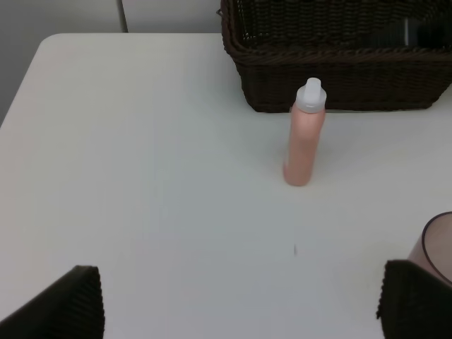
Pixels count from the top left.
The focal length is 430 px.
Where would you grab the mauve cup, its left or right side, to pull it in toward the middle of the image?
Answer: left
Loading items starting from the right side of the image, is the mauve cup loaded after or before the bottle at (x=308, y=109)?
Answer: before
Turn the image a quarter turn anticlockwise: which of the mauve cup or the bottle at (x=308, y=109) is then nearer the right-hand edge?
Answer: the mauve cup
